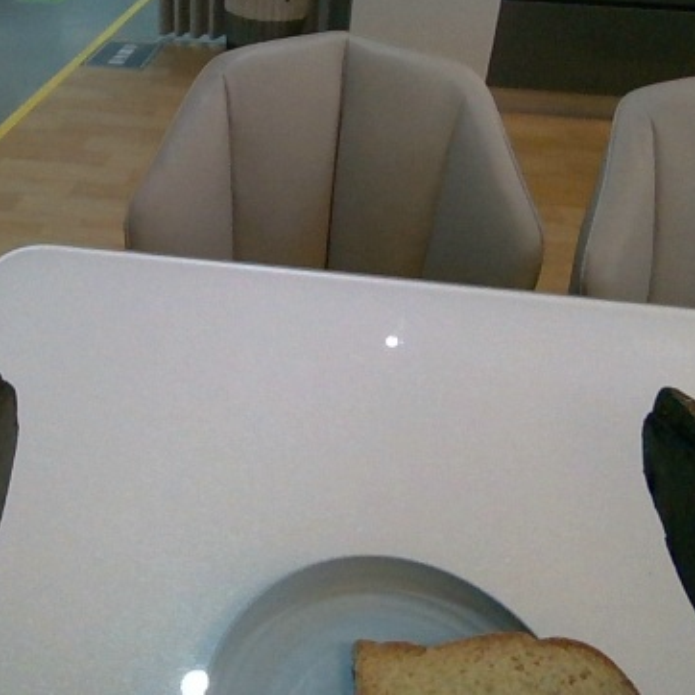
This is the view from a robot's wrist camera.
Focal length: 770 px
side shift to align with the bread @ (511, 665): 12 centimeters right
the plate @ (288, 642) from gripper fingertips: 39 centimeters
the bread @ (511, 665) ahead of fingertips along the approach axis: 15 centimeters
